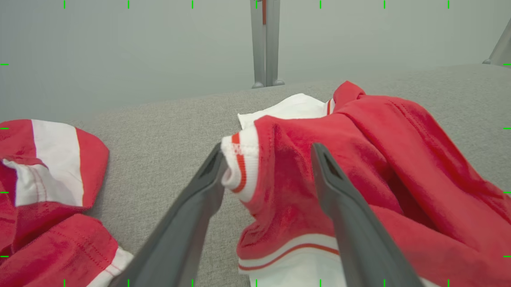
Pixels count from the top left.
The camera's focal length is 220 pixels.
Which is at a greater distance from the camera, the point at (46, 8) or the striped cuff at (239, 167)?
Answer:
the point at (46, 8)
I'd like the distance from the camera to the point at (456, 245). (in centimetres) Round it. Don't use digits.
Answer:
twelve centimetres
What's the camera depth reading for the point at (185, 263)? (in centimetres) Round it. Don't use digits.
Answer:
six centimetres
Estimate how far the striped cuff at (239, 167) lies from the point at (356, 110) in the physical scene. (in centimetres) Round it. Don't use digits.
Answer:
eleven centimetres
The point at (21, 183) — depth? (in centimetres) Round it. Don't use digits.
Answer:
fourteen centimetres
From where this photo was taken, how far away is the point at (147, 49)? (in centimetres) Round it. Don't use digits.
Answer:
fifty-six centimetres
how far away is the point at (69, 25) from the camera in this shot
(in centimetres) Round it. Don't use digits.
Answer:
forty-nine centimetres
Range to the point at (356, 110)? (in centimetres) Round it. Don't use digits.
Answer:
sixteen centimetres
